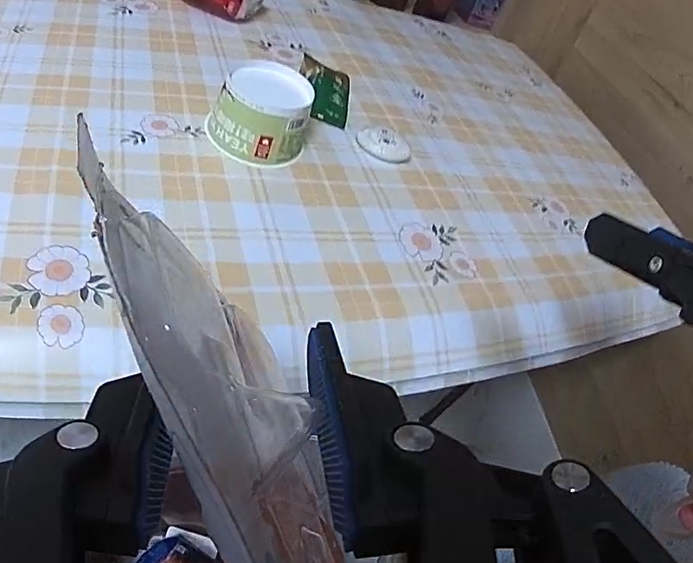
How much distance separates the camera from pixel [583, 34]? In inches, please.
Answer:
35.1 in
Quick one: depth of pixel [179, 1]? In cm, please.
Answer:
55.0 cm
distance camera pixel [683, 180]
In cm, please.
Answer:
74.3 cm
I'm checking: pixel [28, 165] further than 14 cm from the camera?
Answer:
yep
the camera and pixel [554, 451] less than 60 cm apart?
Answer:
nope
